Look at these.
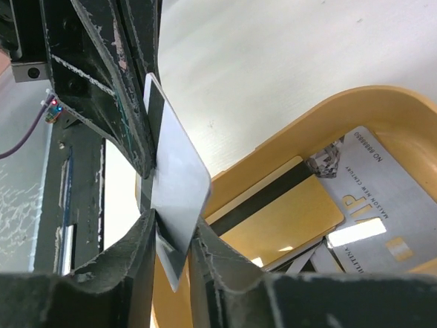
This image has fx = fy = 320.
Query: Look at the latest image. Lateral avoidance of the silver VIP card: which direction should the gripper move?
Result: Left
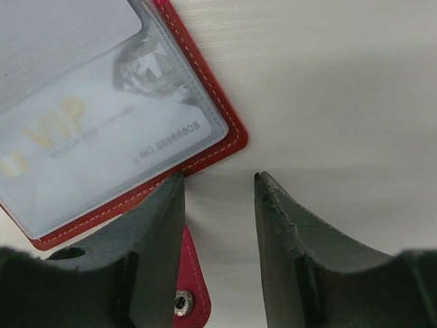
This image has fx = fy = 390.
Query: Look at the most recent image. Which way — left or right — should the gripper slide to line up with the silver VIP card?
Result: Left
